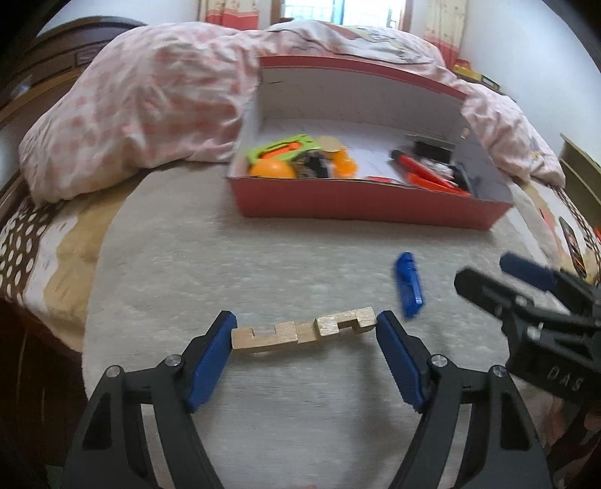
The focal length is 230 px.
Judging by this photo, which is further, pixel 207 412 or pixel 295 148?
pixel 295 148

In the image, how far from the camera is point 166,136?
0.225m

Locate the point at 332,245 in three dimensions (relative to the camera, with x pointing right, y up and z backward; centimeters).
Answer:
(2.1, 0.6, -17.5)

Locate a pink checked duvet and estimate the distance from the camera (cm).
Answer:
[142,105], 18.4 cm

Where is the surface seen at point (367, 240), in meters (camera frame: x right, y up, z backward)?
(0.050, 0.010, -0.180)

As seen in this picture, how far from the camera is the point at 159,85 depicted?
182 mm

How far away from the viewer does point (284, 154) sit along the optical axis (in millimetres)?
204

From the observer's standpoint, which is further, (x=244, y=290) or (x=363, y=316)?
(x=244, y=290)

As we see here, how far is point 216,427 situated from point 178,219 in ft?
0.560

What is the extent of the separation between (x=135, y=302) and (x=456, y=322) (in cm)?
23.3

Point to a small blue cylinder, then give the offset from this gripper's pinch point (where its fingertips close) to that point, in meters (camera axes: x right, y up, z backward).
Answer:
(408, 283), offset (0.069, 0.014, -0.013)

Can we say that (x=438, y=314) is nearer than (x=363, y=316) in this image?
No

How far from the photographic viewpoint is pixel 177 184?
0.732 ft

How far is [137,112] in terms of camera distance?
18.4cm

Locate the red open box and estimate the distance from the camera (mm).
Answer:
[360, 205], 177 mm

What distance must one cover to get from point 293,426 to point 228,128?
29.4 cm

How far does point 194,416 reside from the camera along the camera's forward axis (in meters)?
0.091

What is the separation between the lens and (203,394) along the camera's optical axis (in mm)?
65

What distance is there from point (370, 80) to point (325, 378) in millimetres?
299

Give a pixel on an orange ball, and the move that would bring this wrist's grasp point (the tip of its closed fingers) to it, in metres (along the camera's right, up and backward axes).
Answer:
(272, 170), offset (-0.026, 0.099, -0.042)

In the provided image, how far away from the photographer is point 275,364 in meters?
0.116
